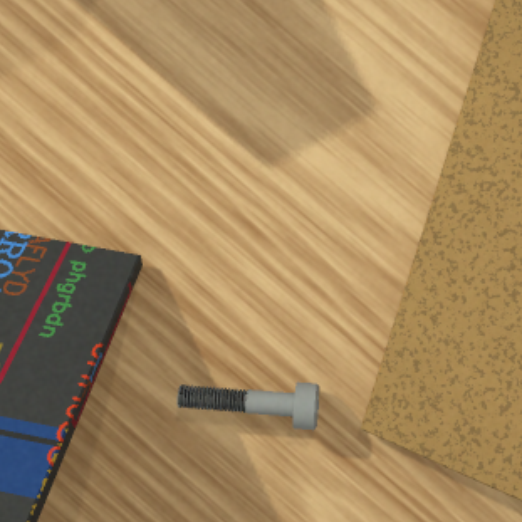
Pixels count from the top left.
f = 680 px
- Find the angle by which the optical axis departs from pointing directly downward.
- 9 deg
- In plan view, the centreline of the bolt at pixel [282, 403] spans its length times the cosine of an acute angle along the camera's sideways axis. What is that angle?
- 3 deg
